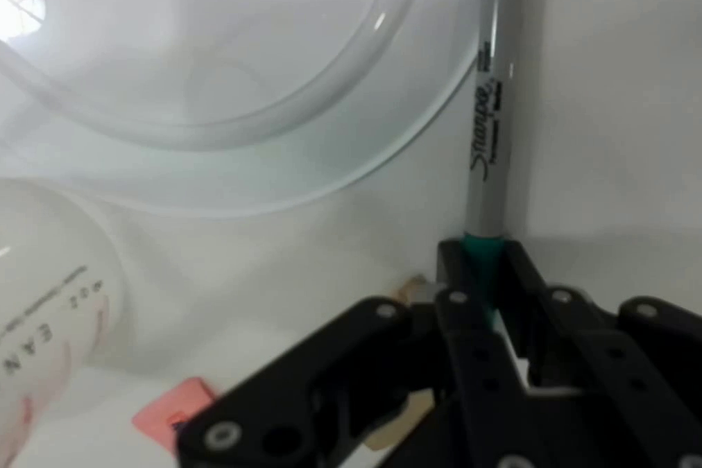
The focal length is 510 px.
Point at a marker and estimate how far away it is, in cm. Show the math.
Position in the image: (497, 98)
Edge pixels: (471, 130), (511, 133)
Apparent size = √((511 - 471)² + (133 - 130)²) = 40 px
Physical size ≈ 1.2 cm
Depth = focal length × physical size / apparent size = 510 × 1.2 / 40 = 15.3 cm
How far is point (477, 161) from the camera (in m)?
0.16
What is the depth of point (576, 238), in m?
0.17
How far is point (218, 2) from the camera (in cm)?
14.3
